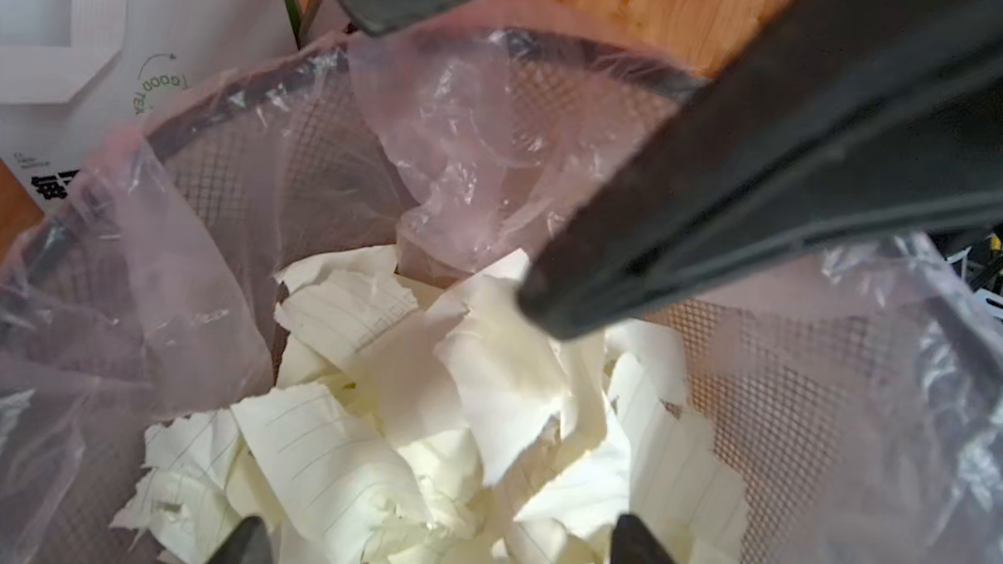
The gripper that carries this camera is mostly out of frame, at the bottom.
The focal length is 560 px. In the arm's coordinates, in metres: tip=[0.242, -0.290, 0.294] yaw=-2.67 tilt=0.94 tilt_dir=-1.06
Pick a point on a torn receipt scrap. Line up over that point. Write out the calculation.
Torn receipt scrap: pixel (450, 445)
Going straight down, the gripper lands at: (456, 537)
Offset right in the picture ~ -0.002 m
Offset up in the picture ~ 0.028 m
Picture right, in the arm's axes = (cos(yaw), sin(yaw)) = (cos(-2.67), sin(-2.67)) = (-0.891, -0.454)
Picture up, in the arm's axes = (-sin(yaw), cos(yaw)) = (0.454, -0.891)
Move = offset right * picture right + offset up * picture up = -0.002 * (-0.891, -0.454) + 0.028 * (0.454, -0.891) = (0.014, -0.024) m
New position = tip + move = (0.242, -0.290) + (0.014, -0.024) = (0.256, -0.314) m
Distance to move = sqrt(0.014**2 + (-0.024)**2) = 0.028 m
Lined up to begin with (within 0.02 m)? 0.028 >= 0.02, so no
